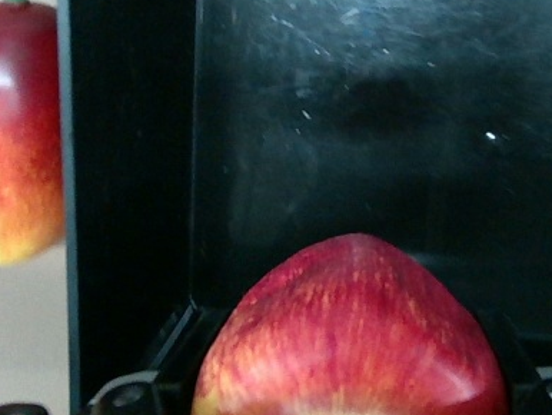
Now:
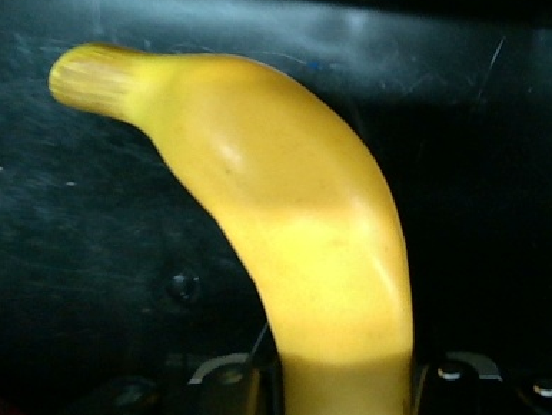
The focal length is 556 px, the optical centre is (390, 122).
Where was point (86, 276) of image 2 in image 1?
[434, 132]
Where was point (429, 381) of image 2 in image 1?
on the gripper
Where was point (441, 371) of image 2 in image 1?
on the gripper
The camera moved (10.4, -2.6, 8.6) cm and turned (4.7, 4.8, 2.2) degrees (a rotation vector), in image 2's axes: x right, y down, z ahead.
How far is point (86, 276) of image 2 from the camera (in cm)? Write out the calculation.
Same point in image 1: (434, 132)
Lens distortion: small
Without the rotation = (434, 132) rotated by (-4.7, -4.8, -2.2) degrees = (389, 177)
Disparity in x = 389 - 86 = 303 px
Pixels from centre = 389 - 390 = -1 px
Depth = (focal length * move right - pixels from centre * move ahead) / disparity = (556 * 10.4 - (-1) * 8.6) / 303 = (5782.4 - (-8.6)) / 303 = 5791 / 303 = 19.1 cm
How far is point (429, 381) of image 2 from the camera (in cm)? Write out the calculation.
Same point in image 1: it moves with the camera, so can't triangulate
Depth by eye ~ 11.5 cm
